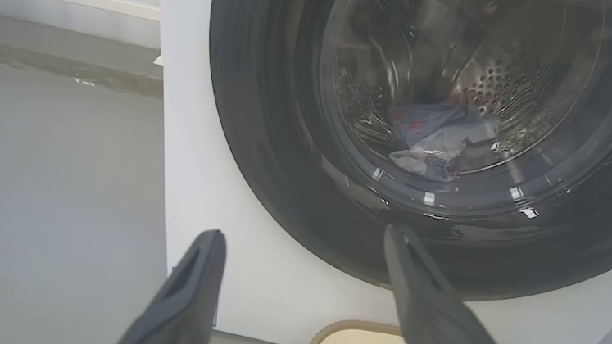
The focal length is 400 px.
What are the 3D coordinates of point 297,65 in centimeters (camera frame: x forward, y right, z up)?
(37.0, -0.7, 9.8)

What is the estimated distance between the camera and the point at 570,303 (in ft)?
1.529

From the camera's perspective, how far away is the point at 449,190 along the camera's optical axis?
454 mm

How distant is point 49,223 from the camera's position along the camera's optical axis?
73.6 cm

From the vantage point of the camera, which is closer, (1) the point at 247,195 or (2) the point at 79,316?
(1) the point at 247,195

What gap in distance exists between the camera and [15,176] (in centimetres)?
82.3

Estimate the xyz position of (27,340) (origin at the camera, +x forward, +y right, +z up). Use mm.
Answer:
(543, -379, -230)

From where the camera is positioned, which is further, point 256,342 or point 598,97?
point 256,342

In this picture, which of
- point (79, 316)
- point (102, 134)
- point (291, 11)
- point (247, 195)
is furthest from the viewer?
point (102, 134)

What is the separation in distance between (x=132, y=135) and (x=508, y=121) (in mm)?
883

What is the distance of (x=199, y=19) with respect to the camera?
36.2 centimetres

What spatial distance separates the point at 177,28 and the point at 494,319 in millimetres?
496

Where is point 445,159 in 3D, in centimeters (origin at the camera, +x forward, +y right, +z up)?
(47.1, 16.7, 1.4)

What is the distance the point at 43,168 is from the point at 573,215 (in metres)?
0.963

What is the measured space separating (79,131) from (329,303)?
808mm

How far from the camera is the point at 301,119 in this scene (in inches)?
15.29

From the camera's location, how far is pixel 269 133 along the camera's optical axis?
380mm

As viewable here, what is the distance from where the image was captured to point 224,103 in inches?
14.37

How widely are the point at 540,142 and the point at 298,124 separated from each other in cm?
26.4

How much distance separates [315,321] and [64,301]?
38.3 centimetres

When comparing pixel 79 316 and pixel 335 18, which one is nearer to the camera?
pixel 335 18

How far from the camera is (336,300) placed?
0.519 metres

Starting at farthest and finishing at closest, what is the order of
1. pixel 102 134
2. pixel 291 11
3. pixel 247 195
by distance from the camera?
1. pixel 102 134
2. pixel 247 195
3. pixel 291 11
